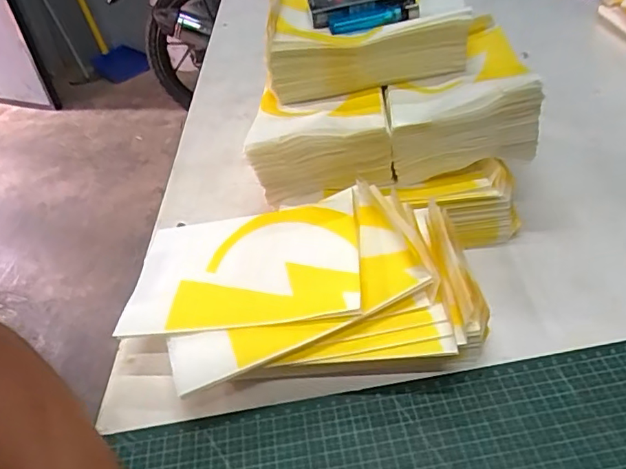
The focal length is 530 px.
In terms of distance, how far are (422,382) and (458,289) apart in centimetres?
6.7

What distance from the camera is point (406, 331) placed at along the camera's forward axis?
0.343m

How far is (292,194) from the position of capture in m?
0.476

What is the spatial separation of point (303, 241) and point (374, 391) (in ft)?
0.393

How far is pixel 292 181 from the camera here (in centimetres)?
46.3

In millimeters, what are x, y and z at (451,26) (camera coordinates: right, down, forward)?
(121, -182, 460)

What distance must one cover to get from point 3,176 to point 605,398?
243.6 cm

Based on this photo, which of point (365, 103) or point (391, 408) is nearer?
point (391, 408)

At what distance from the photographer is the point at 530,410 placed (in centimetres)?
33.1

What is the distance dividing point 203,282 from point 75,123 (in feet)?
8.148

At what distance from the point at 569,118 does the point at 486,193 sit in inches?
10.23

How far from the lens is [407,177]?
18.13 inches

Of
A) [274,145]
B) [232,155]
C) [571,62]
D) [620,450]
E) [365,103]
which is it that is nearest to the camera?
[620,450]

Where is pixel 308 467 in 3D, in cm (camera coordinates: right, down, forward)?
(-0.3, 13.8, 31.6)

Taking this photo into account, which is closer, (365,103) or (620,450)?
(620,450)

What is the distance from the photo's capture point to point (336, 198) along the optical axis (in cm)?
42.8

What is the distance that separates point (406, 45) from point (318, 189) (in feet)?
0.493

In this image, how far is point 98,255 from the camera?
164.3 cm

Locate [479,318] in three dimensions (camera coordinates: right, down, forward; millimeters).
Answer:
(108, 54, 346)

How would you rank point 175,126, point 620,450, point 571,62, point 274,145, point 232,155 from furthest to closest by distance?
point 175,126, point 571,62, point 232,155, point 274,145, point 620,450

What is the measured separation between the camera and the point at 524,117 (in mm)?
416

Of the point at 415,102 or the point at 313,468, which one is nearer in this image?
the point at 313,468

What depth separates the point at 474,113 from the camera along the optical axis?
1.364 ft
